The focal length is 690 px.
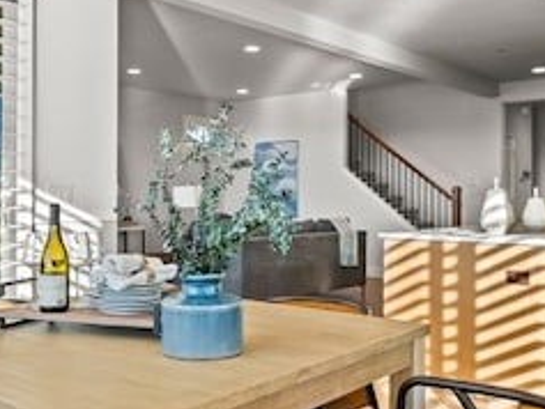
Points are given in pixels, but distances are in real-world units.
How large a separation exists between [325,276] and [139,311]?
17.5 ft

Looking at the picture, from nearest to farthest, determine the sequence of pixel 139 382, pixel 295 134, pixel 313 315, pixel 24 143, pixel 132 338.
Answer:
pixel 139 382 → pixel 132 338 → pixel 313 315 → pixel 24 143 → pixel 295 134

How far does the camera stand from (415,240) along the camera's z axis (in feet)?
13.6

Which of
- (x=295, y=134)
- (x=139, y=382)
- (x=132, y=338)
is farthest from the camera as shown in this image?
(x=295, y=134)

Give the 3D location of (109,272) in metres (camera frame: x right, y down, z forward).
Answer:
(-0.45, 0.18, 1.86)

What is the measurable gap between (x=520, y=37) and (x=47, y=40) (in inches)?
192

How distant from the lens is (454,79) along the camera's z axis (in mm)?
8525

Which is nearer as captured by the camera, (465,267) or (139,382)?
(139,382)

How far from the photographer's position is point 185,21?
5.97 metres

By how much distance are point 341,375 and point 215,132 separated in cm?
62

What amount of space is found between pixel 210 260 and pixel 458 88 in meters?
7.85

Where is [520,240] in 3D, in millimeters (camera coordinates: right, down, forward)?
(1311, 187, 3749)

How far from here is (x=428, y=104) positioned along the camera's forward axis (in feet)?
34.0

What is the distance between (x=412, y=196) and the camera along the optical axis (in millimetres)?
10208

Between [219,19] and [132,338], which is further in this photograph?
[219,19]

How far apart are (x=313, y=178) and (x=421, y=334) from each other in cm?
802

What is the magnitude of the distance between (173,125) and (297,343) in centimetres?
884

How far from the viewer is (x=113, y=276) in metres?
1.84

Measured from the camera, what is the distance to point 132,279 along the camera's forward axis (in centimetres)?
183

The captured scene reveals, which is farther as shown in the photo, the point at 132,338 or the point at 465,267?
the point at 465,267

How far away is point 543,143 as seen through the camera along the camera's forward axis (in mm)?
10832

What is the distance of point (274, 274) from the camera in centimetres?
638

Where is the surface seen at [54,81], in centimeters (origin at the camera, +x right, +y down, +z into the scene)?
(-125, -70, 387)
